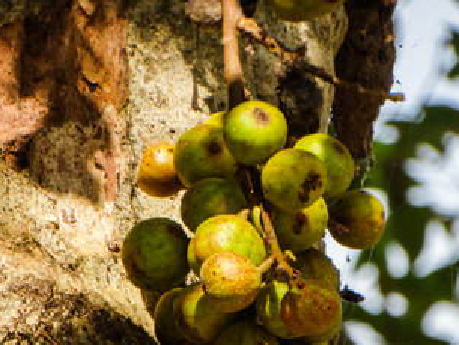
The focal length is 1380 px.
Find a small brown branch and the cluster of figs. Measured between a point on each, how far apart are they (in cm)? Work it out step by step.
Small brown branch: pixel (304, 64), depth: about 64.9 cm
Cluster of figs: pixel (249, 279), depth: about 59.3 cm
Gap across the image: about 10.4 cm
Depth gap = 64.9 - 59.3 = 5.6 cm
Total distance = sqrt(gap across the image^2 + depth gap^2) = sqrt(10.4^2 + 5.6^2) = 11.8 cm
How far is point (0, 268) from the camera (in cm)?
66.1
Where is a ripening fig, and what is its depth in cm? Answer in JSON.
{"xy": [224, 240], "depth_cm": 60.7}
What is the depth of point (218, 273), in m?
0.59
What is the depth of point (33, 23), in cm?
74.5
